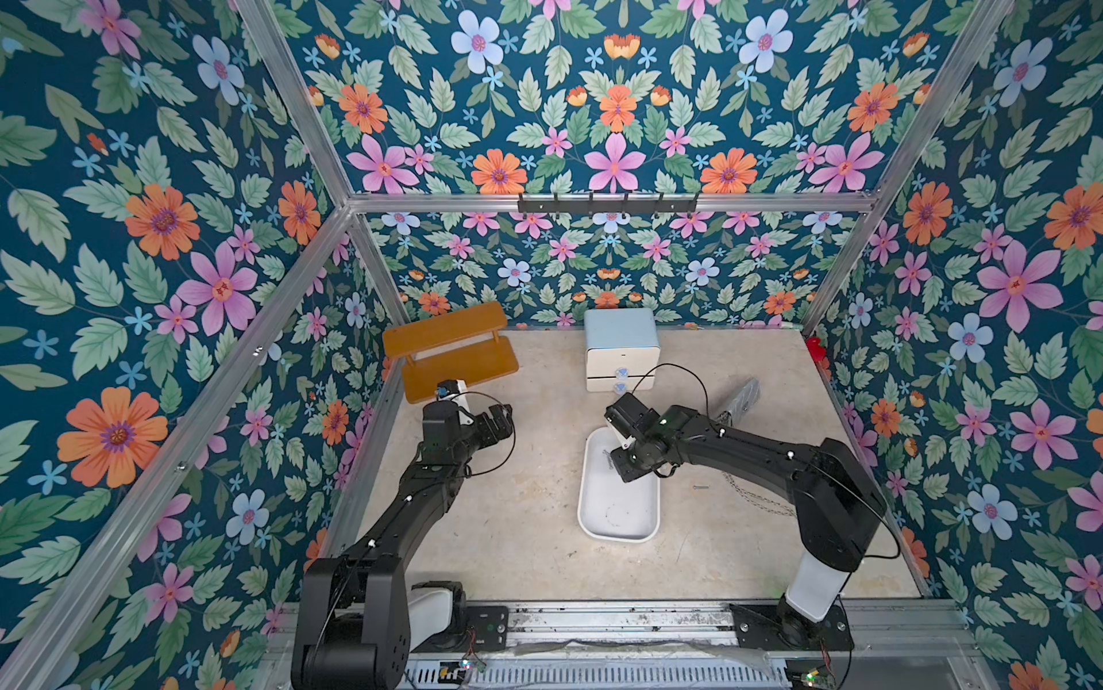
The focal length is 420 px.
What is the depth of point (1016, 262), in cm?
66.8
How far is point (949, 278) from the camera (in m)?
0.79
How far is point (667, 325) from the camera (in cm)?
125.4
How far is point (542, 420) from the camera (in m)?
1.04
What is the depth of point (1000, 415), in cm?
70.0
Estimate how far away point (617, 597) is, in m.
0.79
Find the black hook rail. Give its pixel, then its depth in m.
(556, 205), 0.933 m
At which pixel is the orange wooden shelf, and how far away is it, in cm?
(496, 357), 116.1 cm
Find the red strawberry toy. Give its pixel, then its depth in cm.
(817, 352), 119.5 cm
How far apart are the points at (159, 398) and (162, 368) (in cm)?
4.0
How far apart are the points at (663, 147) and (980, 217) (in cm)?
57.3
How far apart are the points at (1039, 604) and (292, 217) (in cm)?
141.7
